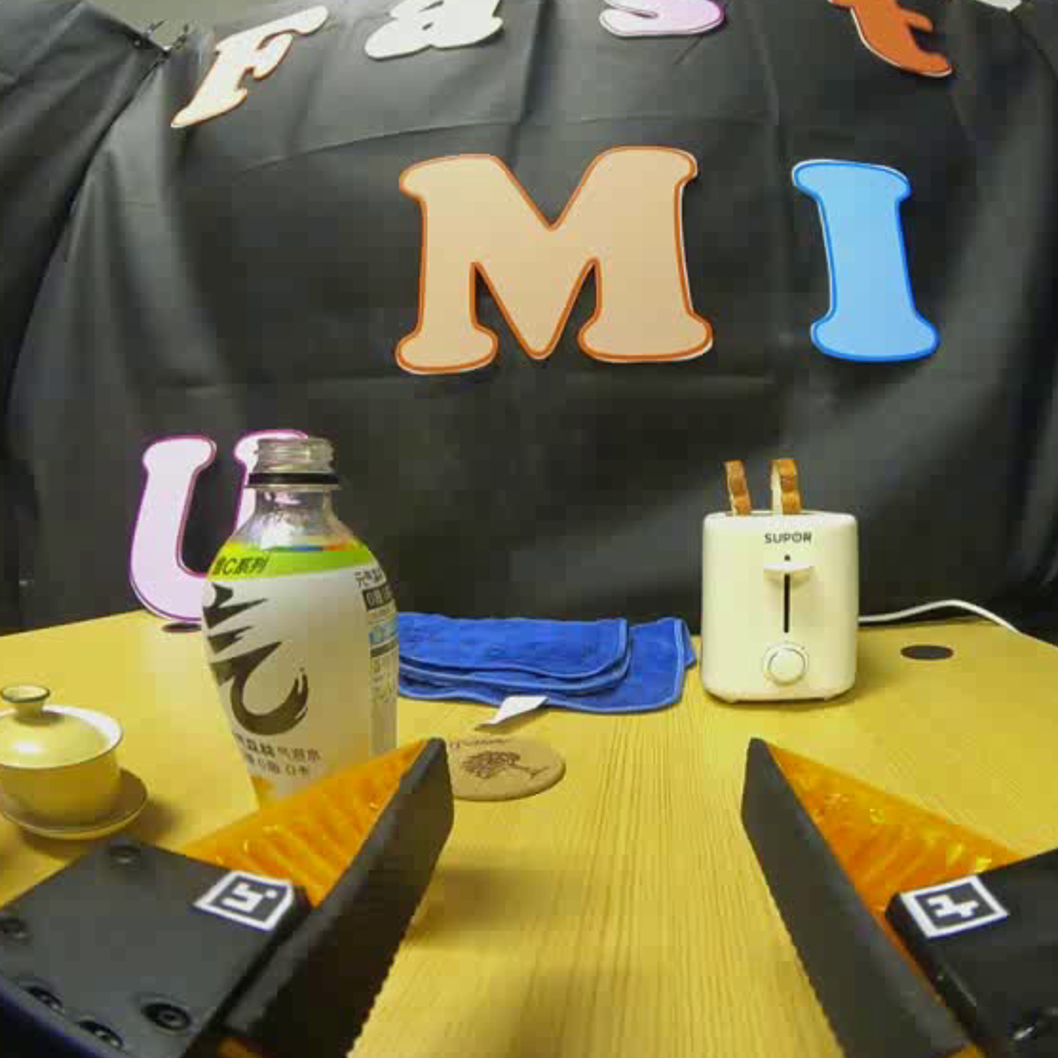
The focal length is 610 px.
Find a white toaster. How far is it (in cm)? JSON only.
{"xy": [783, 601], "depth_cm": 45.8}
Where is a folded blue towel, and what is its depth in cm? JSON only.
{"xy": [538, 656], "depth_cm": 57.3}
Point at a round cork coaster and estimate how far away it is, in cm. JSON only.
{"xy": [504, 770], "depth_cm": 36.1}
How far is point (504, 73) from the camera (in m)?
0.683
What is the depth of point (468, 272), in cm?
68.7
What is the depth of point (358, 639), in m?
0.174
